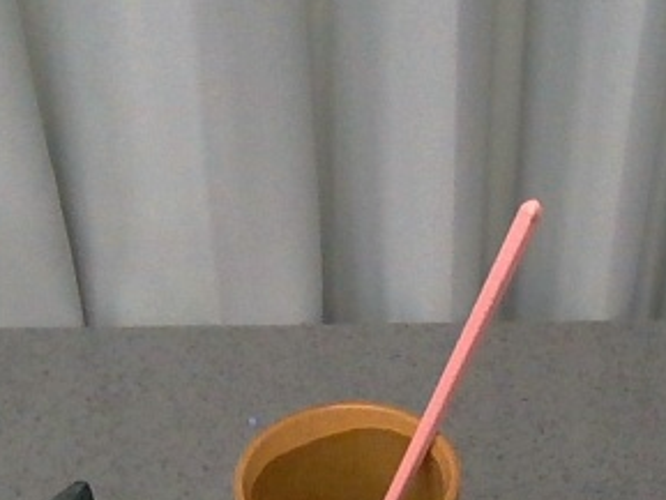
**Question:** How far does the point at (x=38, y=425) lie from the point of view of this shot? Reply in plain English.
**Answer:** Roughly 560 mm.

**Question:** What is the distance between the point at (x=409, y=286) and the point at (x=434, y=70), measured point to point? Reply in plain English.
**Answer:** It comes to 158 mm.

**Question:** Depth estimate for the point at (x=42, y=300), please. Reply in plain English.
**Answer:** 649 mm, roughly.

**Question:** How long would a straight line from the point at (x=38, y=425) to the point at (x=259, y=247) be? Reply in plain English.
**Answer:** Just about 181 mm.

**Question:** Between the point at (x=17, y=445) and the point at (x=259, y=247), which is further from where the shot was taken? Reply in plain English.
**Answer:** The point at (x=259, y=247) is deeper.

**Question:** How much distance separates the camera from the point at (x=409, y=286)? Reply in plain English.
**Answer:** It's roughly 655 mm from the lens.

